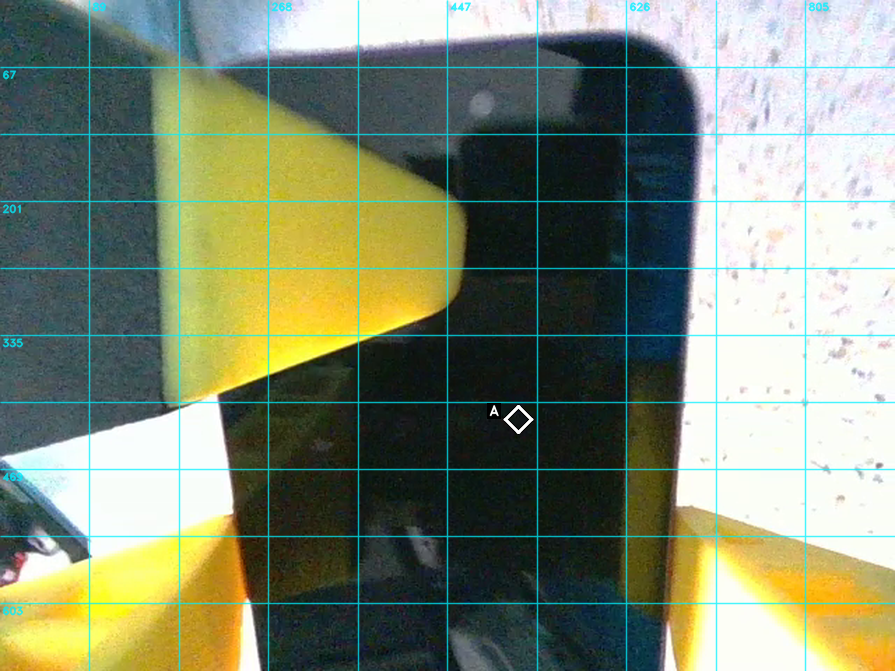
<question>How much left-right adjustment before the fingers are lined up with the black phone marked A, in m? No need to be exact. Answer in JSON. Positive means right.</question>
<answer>{"right_m": 0.01}</answer>
